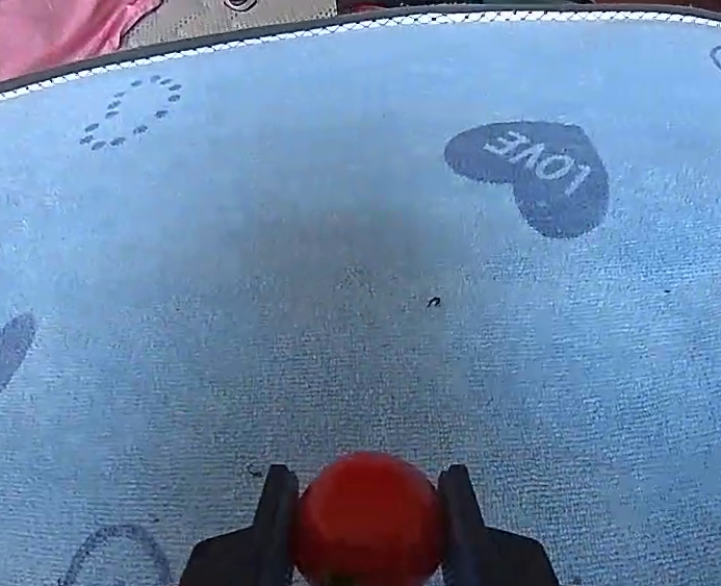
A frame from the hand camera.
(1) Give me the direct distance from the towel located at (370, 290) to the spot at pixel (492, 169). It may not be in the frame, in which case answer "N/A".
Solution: 0.078 m
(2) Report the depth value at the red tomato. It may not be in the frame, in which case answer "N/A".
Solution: 0.104 m
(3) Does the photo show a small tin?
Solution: no
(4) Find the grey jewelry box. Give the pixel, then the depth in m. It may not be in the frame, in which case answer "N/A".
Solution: N/A
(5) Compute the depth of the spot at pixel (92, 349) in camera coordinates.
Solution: 0.205 m
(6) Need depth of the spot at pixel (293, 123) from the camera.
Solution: 0.288 m
